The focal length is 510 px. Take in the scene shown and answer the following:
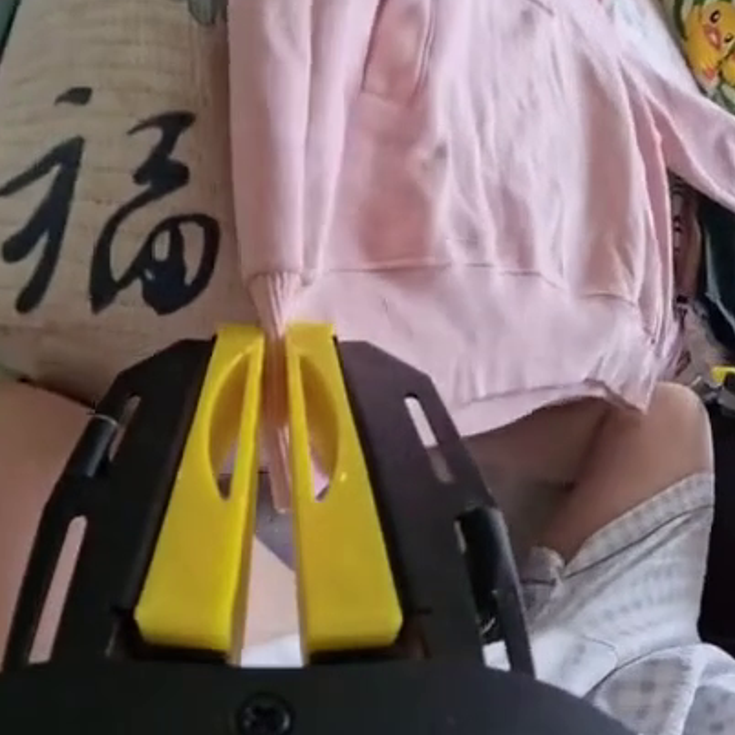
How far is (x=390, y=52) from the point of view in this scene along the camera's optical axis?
0.28 meters

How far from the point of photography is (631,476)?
575 millimetres

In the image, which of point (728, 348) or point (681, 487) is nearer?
point (681, 487)

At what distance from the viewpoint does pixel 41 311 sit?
0.18 meters

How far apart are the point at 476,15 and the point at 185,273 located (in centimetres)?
33.3

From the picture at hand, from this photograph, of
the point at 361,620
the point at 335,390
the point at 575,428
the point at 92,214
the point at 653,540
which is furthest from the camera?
the point at 575,428

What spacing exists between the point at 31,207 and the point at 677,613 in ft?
1.99

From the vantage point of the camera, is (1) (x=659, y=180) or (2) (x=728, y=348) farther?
(2) (x=728, y=348)

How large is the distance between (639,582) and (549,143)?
41.3cm

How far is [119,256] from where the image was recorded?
193 mm

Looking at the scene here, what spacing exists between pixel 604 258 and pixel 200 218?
387 millimetres

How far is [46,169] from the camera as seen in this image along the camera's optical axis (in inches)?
7.11

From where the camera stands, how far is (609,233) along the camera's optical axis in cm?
46.4

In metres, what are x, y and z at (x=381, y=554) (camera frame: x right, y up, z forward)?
(0.003, -0.028, 0.075)

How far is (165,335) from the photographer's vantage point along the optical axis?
208 mm

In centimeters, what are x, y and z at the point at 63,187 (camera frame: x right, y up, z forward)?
(-12.7, 7.5, 18.2)

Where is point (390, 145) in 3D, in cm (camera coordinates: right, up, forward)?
(1.6, 12.8, 28.3)

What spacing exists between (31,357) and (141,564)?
0.18 meters

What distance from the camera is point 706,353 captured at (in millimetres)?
813

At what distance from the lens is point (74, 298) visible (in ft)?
0.62

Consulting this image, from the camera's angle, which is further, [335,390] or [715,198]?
[715,198]

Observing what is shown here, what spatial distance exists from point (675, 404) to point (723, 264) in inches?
11.64

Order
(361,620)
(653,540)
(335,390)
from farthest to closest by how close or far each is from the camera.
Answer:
1. (653,540)
2. (335,390)
3. (361,620)
